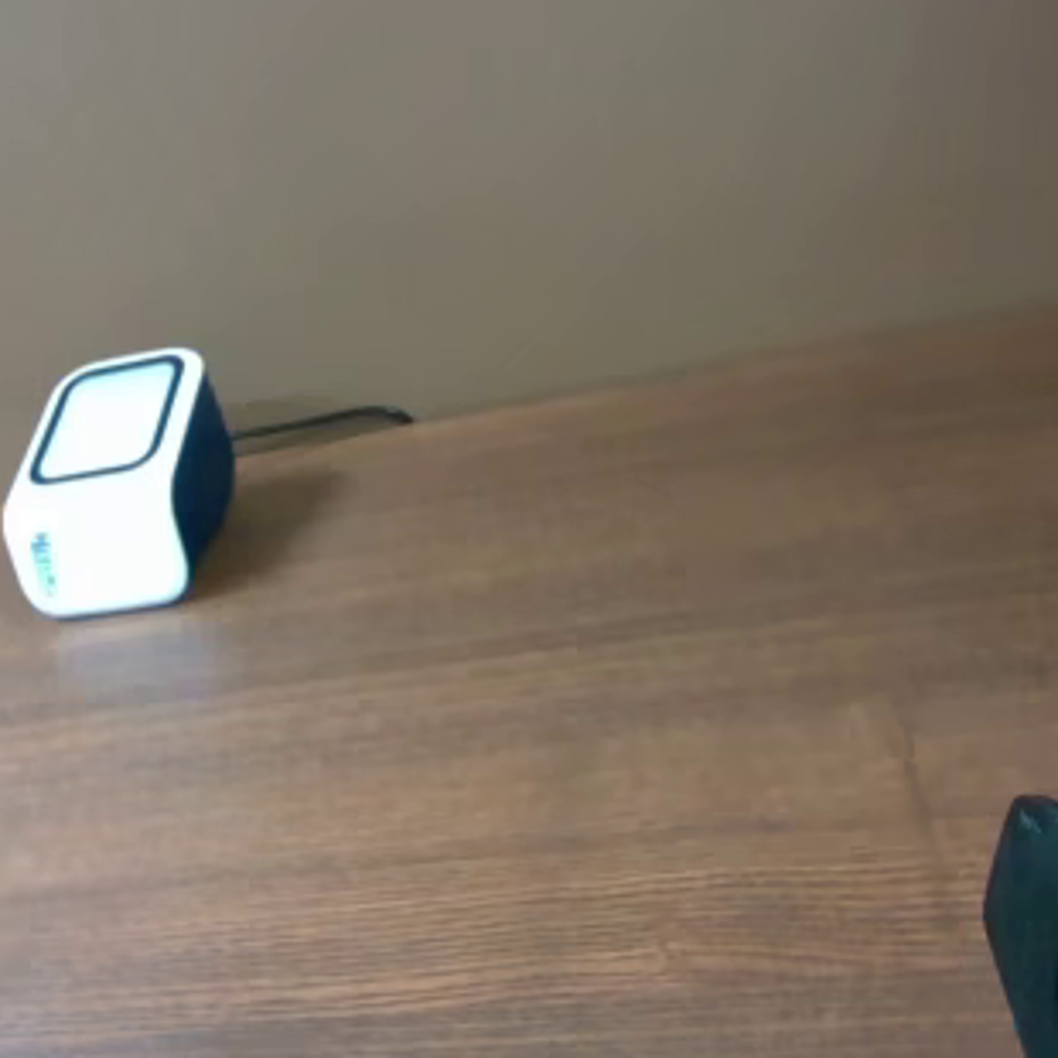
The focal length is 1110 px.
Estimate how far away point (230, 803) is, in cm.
38.8
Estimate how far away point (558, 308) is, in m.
0.612
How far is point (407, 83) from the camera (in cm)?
56.1
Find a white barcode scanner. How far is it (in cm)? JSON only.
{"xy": [121, 489], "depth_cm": 51.1}
